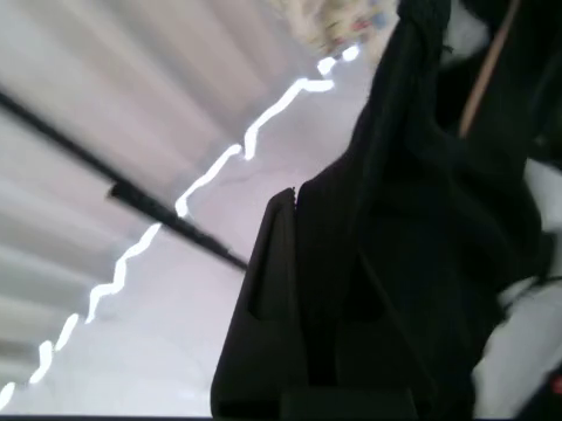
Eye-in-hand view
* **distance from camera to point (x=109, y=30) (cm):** 99.6
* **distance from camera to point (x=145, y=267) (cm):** 143.5
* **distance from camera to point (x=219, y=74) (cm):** 128.4
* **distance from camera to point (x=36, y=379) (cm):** 142.4
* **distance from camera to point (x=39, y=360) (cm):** 145.6
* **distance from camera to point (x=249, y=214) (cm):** 137.0
